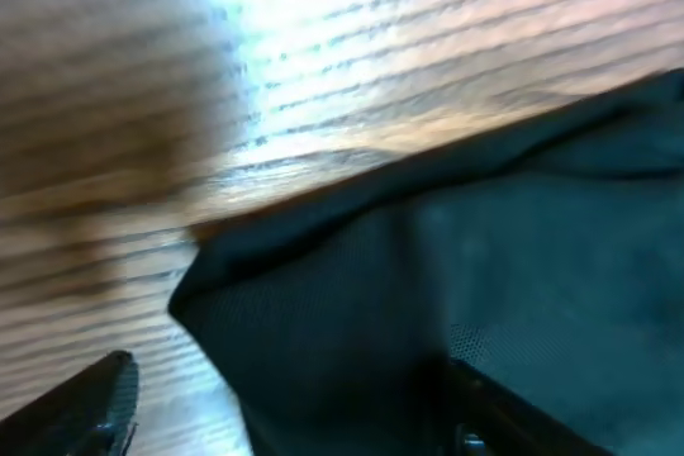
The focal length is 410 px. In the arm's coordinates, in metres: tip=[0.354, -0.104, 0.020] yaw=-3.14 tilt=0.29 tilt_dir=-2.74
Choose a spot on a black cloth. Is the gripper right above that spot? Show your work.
Black cloth: at (500, 248)
Where the gripper would land: (270, 334)
Gap right in the image ≈ 0.070 m
Gap up in the image ≈ 0.018 m
Image right, in the arm's axes = (cos(yaw), sin(yaw)) = (cos(-3.14), sin(-3.14)) = (-1.000, -0.002)
Image up, in the arm's axes = (-sin(yaw), cos(yaw)) = (0.002, -1.000)
Move = gap right × image right + gap up × image up = 0.070 × (-1.000, -0.002) + 0.018 × (0.002, -1.000) = (-0.070, -0.018) m
New position = tip + move = (0.354, -0.104) + (-0.070, -0.018) = (0.284, -0.122) m
Distance to move = √((-0.070)² + (-0.018)²) = 0.072 m
Lined up (within 0.02 m)? 0.072 ≥ 0.02, so no
